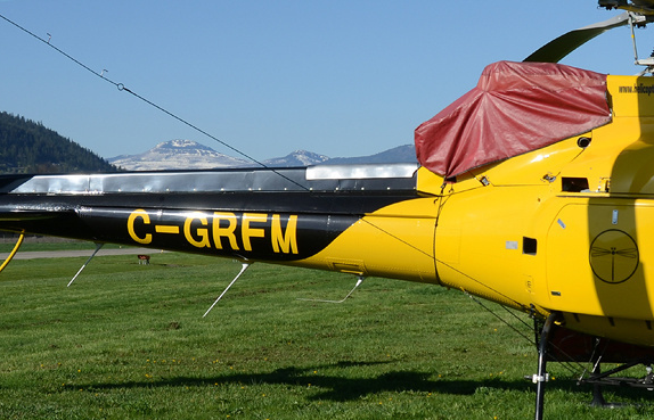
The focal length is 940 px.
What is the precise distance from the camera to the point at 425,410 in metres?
10.3

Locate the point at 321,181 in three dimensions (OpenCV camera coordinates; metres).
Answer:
(-0.04, -0.35, 11.60)

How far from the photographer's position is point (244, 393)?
11932 mm

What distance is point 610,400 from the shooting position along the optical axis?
1075 centimetres

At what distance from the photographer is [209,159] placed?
13276mm

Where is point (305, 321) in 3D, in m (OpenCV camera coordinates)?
(-0.40, 2.32, 19.69)

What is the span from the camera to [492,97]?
9.99 m

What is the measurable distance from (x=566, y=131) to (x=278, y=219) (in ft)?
12.2

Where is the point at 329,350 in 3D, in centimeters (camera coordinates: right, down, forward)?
(7, 234, 1574)

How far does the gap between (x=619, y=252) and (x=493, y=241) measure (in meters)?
1.48

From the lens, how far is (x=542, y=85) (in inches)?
382

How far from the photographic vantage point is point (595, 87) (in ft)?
31.4

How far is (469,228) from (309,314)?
11.4m

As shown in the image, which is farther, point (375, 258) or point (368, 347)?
point (368, 347)

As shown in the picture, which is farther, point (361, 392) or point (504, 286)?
point (361, 392)

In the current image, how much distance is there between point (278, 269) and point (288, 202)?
26.8 meters

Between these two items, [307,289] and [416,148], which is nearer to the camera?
[416,148]

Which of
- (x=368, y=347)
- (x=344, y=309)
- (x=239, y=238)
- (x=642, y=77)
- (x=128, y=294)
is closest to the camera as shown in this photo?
(x=642, y=77)

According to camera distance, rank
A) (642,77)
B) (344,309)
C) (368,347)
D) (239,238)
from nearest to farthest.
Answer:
(642,77) < (239,238) < (368,347) < (344,309)

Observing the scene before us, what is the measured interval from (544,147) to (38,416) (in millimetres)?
6245

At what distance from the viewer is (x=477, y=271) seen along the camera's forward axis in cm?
985

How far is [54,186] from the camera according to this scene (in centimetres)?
1302

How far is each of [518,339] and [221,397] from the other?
21.4 ft
